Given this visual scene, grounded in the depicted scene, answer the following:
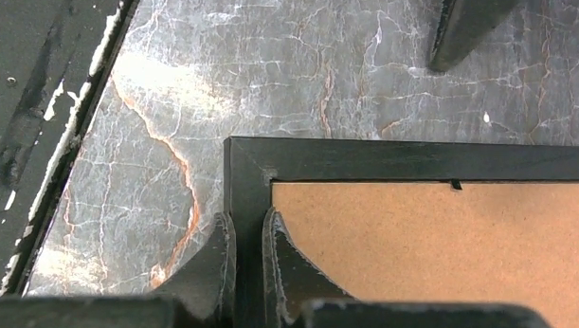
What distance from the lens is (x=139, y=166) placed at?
0.150 meters

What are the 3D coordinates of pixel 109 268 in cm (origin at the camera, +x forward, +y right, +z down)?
(14.5, -6.7, 3.9)

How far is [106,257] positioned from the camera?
145 mm

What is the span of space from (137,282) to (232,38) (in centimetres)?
10.2

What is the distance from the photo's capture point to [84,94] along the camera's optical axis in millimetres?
145

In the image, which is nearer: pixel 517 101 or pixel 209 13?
pixel 209 13

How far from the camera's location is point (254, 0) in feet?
0.548

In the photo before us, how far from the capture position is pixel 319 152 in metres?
0.166

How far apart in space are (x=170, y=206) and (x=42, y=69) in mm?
67

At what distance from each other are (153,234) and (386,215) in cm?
9.3

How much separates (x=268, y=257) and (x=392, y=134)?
0.104 metres

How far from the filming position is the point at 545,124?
0.209 metres

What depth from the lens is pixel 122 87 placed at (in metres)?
0.150

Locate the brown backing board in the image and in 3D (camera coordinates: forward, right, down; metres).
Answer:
(474, 269), at (0.181, 0.079, 0.046)

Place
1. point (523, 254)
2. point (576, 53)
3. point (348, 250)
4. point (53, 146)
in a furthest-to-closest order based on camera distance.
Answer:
point (576, 53)
point (523, 254)
point (348, 250)
point (53, 146)

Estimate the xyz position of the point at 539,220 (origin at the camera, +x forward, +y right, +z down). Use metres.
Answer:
(0.193, 0.113, 0.026)

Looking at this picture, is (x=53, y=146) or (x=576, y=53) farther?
(x=576, y=53)

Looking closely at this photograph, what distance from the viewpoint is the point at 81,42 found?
0.477 feet
